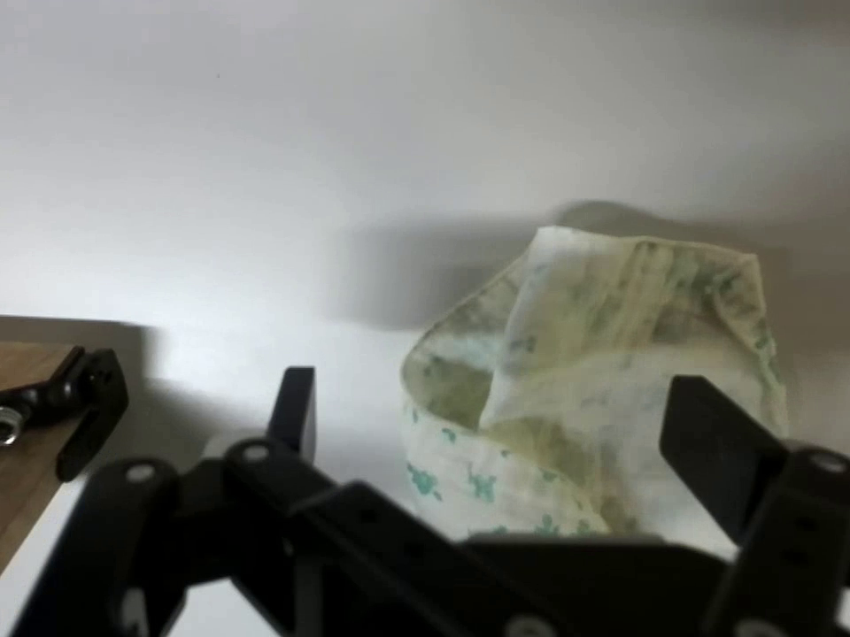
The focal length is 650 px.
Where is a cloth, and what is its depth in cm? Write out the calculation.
Position in the image: (539, 370)
Endpoints: (401, 375), (784, 397)
Apparent size = √((784 − 401)² + (397 − 375)²) = 384 px
Physical size ≈ 12.2 cm
Depth = focal length × physical size ÷ apparent size = 650 × 12.2 ÷ 384 = 20.7 cm
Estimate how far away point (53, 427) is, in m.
0.199
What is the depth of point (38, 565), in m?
0.243
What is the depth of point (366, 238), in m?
0.216
